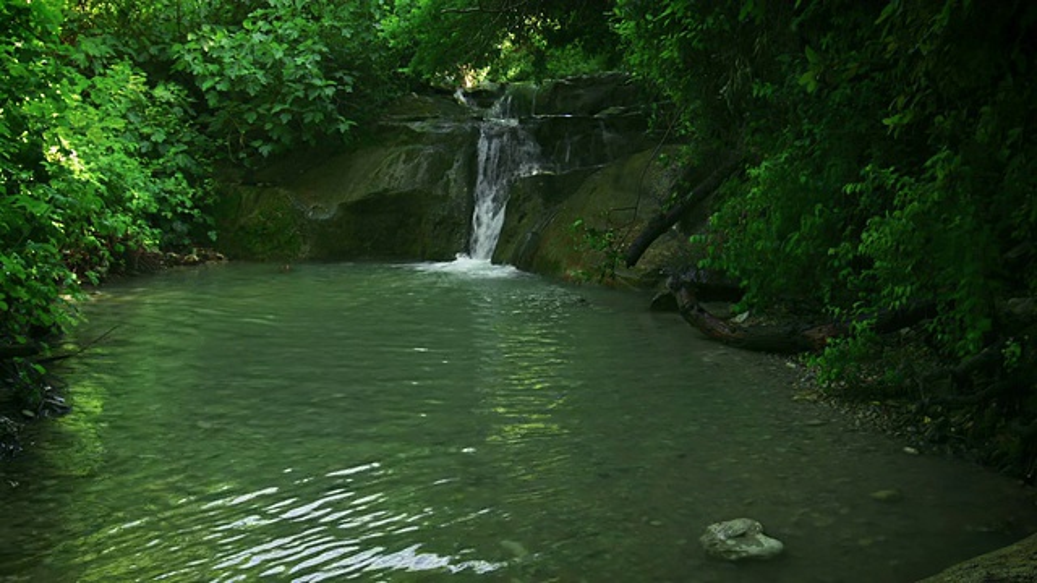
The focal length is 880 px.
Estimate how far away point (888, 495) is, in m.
4.770
